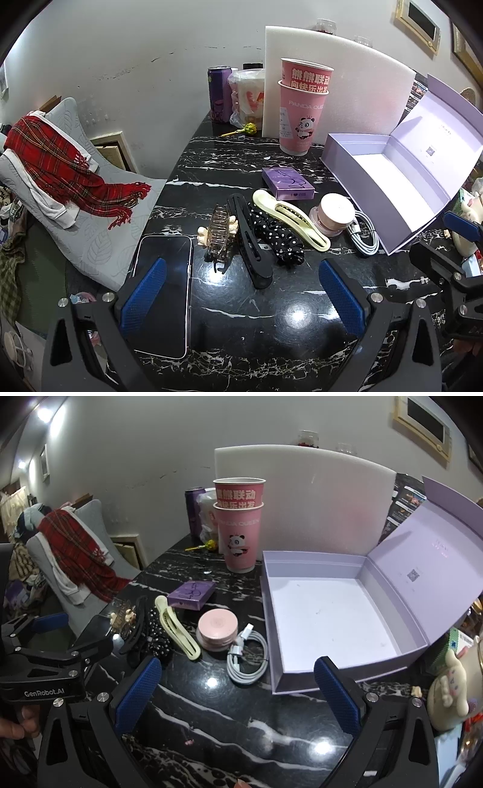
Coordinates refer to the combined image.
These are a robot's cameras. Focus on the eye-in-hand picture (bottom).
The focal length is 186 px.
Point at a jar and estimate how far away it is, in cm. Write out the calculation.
Location: (218, 628)
Edges: (217, 607), (217, 652)
Size in pixels = 652 - 607 = 45 px
Physical size ≈ 5.8 cm
Distance = focal length * physical size / size in pixels = 186 * 5.8 / 45 = 24.0 cm
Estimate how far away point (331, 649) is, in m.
0.228
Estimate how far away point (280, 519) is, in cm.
32.1
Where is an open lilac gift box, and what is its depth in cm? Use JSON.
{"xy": [329, 613], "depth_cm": 27.4}
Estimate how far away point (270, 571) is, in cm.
33.9
